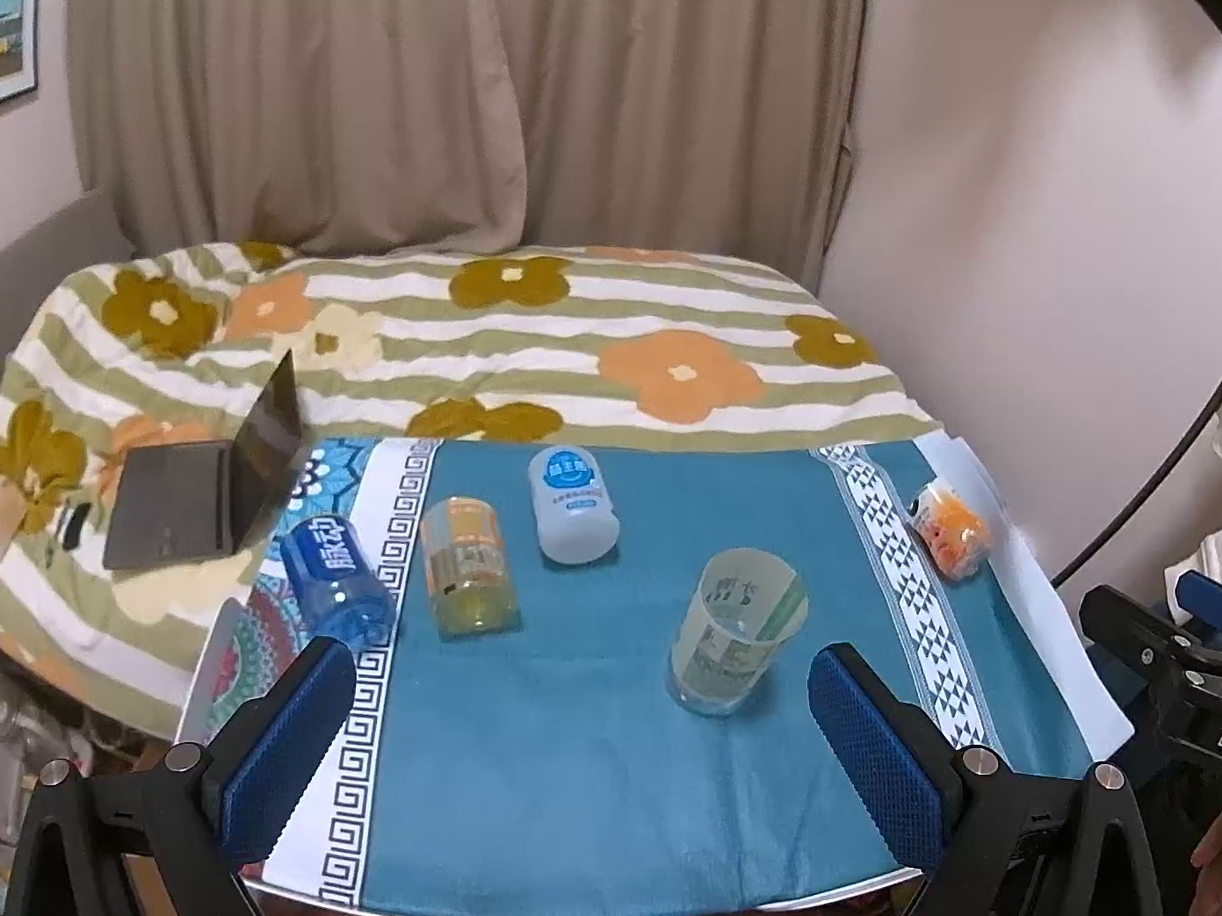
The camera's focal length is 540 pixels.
[request] Length of the white bottle at x=576, y=523 (longest side)? Round it.
[reply] Approx. 9 cm
[request] How wide must the gripper open to fit around the white bottle at x=576, y=523? Round it.
[reply] Approx. 5 cm
[request] How far away from the viewer does the flowered quilt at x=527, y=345 sit? Round it.
[reply] Approx. 96 cm
[request] What distance separates the teal cloth from the camera? Round it.
[reply] Approx. 29 cm
[request] Of the two, the white bottle at x=576, y=523 and the blue bottle at x=342, y=599, which is closest to the camera?
[reply] The blue bottle
